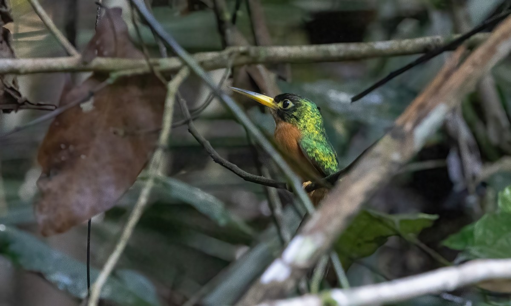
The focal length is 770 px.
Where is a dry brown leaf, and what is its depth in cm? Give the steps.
Location: (98, 137)
Edges: (59, 232), (119, 9)
Span in pixels = sqrt((119 - 59)^2 + (232 - 9)^2) = 231 px
Real span: about 17.2 cm
Depth = focal length * real span / span in pixels = 770 * 17.2 / 231 = 57.3 cm
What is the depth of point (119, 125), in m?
0.584
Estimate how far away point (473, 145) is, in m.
0.881
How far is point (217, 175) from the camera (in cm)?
98.6
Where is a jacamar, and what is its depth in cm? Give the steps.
Location: (300, 136)
Edges: (276, 96), (326, 191)
Span in pixels = sqrt((326 - 276)^2 + (191 - 96)^2) = 107 px
Real span: about 10.9 cm
Depth = focal length * real span / span in pixels = 770 * 10.9 / 107 = 78.4 cm
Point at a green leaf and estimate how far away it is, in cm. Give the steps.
Location: (376, 232)
Edges: (334, 247), (436, 215)
Span in pixels = sqrt((436 - 334)^2 + (247 - 215)^2) = 107 px
Real span: about 8.7 cm
Depth = focal length * real span / span in pixels = 770 * 8.7 / 107 = 62.6 cm
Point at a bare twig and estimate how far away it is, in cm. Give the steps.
Location: (220, 158)
Edges: (177, 101), (286, 188)
Span in pixels = sqrt((286 - 177)^2 + (188 - 101)^2) = 139 px
Real span: about 11.2 cm
Depth = focal length * real span / span in pixels = 770 * 11.2 / 139 = 62.0 cm
